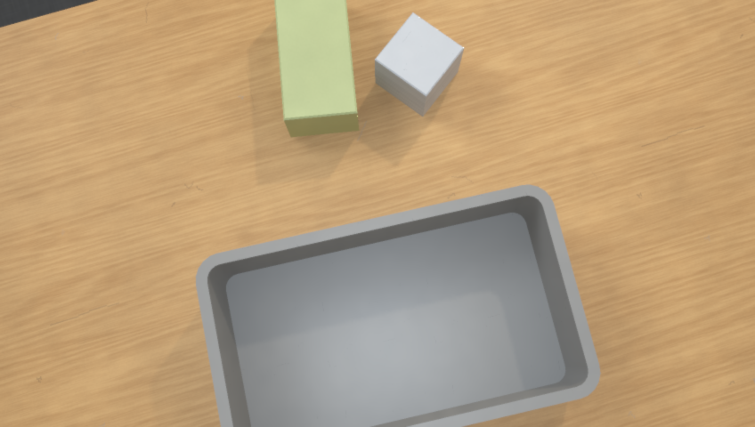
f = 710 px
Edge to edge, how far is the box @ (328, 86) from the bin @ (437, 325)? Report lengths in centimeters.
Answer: 6 centimeters.
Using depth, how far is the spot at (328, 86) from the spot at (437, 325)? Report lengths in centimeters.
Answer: 13 centimeters.
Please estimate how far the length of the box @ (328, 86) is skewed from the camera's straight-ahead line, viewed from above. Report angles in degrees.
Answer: 4 deg.
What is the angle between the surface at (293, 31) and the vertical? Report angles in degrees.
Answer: 90 deg.
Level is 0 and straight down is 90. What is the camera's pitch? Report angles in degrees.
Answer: 79 deg.
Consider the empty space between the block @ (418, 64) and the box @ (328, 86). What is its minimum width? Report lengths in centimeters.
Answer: 1 centimeter.
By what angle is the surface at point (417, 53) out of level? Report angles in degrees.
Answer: 0 deg.
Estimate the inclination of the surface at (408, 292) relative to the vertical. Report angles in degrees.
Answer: 90 deg.
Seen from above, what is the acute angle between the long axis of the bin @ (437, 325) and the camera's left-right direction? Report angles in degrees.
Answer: 13 deg.
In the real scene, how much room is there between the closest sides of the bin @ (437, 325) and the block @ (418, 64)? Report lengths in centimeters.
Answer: 6 centimeters.
